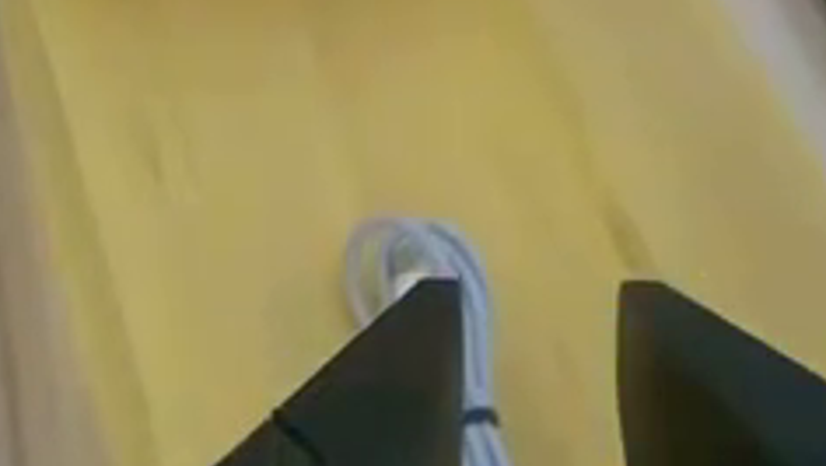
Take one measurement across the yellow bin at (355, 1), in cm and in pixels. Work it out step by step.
Actual size ≈ 20.3 cm
Edge pixels: (89, 383), (720, 6)
Apparent size = √((720 − 89)² + (383 − 6)²) = 735 px
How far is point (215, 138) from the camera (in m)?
0.32
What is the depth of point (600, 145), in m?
0.37
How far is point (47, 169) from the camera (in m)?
0.28
